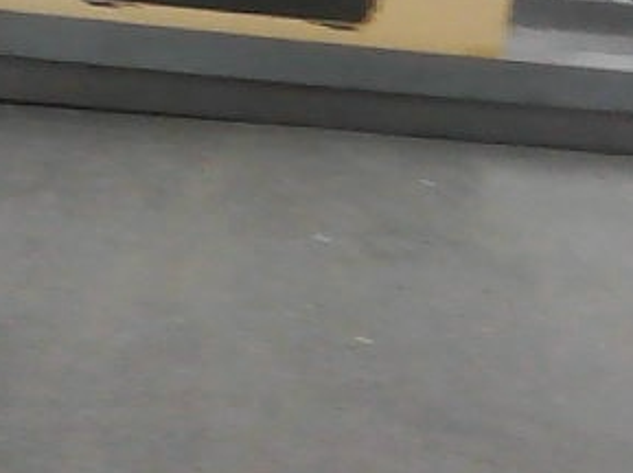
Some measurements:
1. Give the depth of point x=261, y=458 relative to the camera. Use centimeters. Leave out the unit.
56.6
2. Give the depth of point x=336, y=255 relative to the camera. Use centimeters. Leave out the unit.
73.4
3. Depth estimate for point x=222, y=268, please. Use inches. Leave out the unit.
27.8
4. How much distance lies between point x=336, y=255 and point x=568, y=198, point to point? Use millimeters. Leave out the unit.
214
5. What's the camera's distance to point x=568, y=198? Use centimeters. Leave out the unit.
84.0
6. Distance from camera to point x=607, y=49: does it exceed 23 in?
yes
